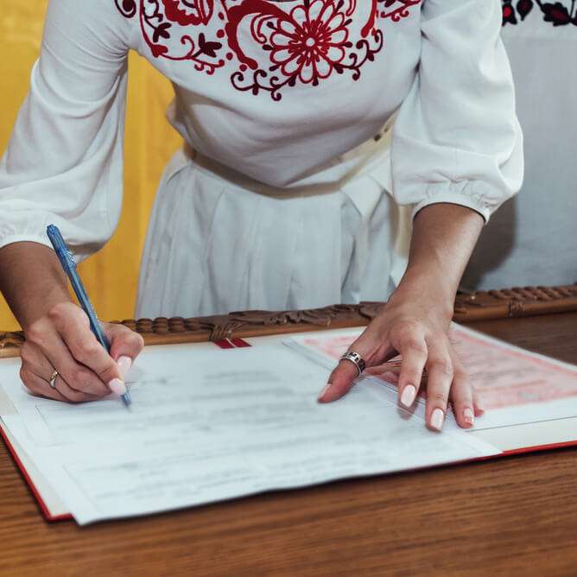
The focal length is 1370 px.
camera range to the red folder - 85 cm.
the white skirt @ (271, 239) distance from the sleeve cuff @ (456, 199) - 23 cm.
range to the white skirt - 126 cm.
